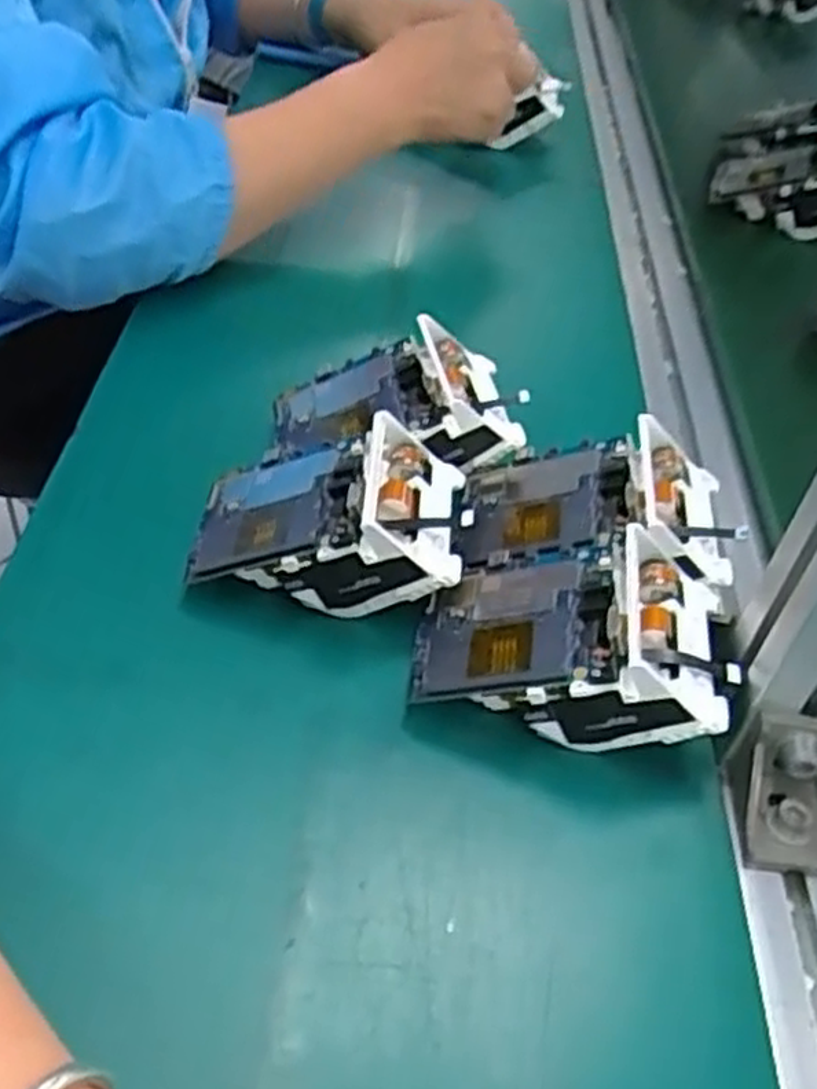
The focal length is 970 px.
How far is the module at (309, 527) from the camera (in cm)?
42.9
